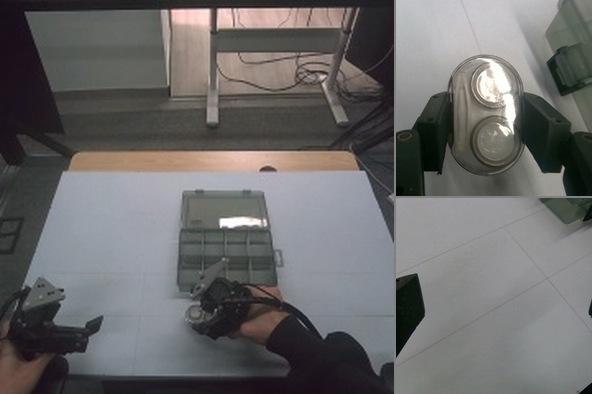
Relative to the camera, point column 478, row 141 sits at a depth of 7.9 cm.
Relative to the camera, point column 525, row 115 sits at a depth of 8.9 cm.
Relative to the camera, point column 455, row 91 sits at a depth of 8.2 cm.
